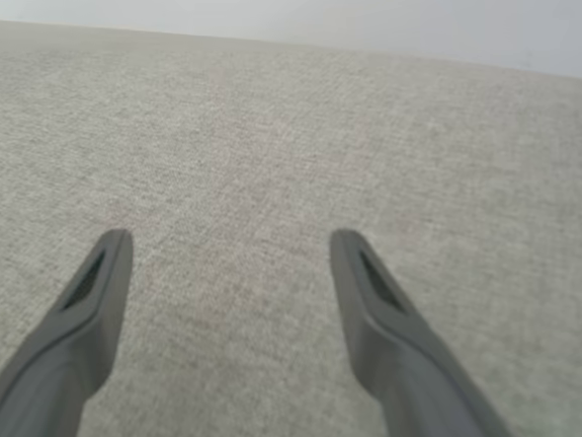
Input: Between pixel <428, 0> and pixel <419, 408>, what's the distance? Use cm. Just the number.
Output: 43.3
Input: How far is pixel <419, 408> from me, looking through this camera? Use cm. Just the number.
Output: 7.1
Input: Measure pixel <361, 392> to pixel <515, 42>, straight line. Use cm. Just the number.
Output: 41.2
Input: Which one is farther, camera-wise: pixel <120, 436> or pixel <428, 0>?
Output: pixel <428, 0>
Input: Is the camera more than 50 cm away from pixel <260, 53>? Return a boolean.
Output: false
Input: Could you estimate how far pixel <361, 392> is from the camera? Use cm. Just the number.
Output: 9.9
